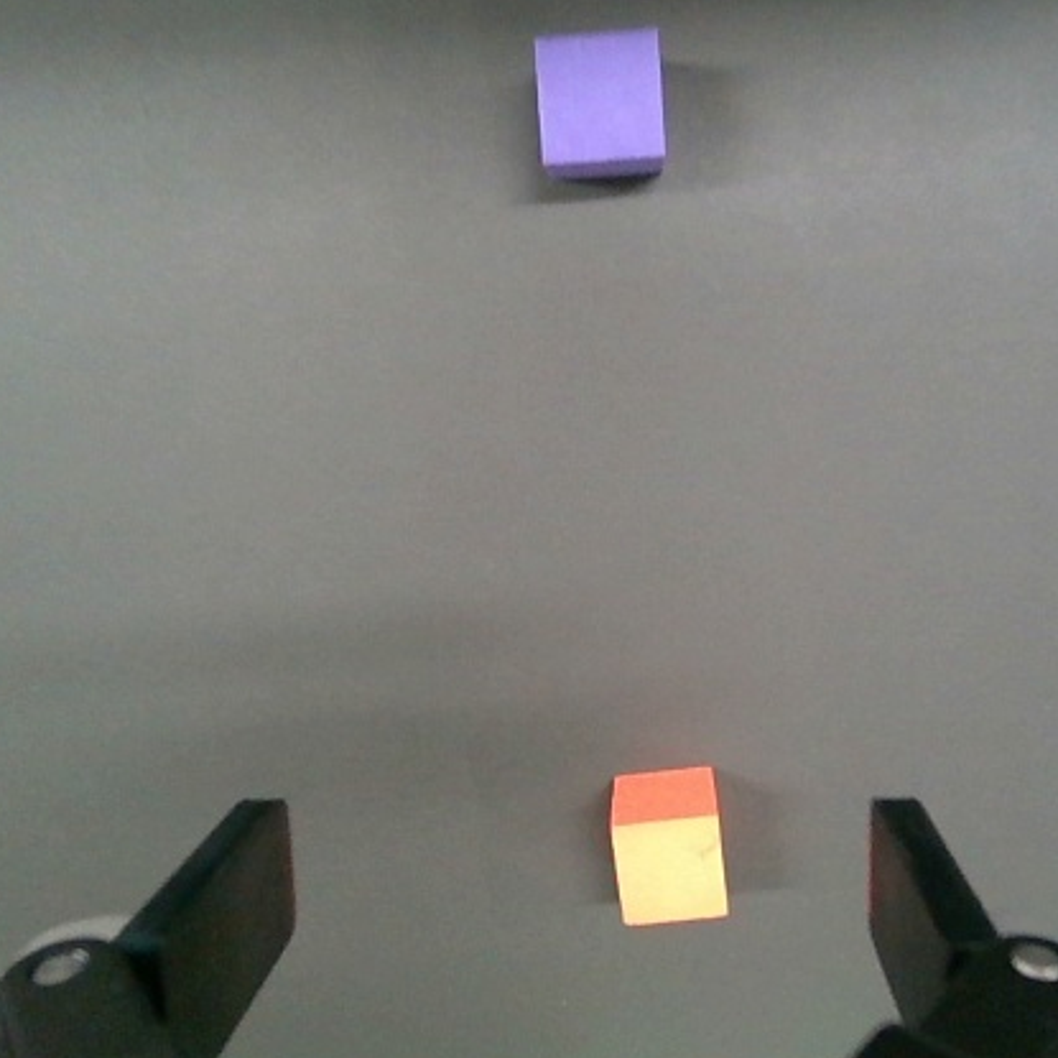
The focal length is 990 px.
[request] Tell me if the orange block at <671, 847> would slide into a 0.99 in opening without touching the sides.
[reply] no
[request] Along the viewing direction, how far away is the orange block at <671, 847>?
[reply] Estimated at 21.6 in.
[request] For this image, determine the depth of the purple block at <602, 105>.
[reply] About 19.0 in.
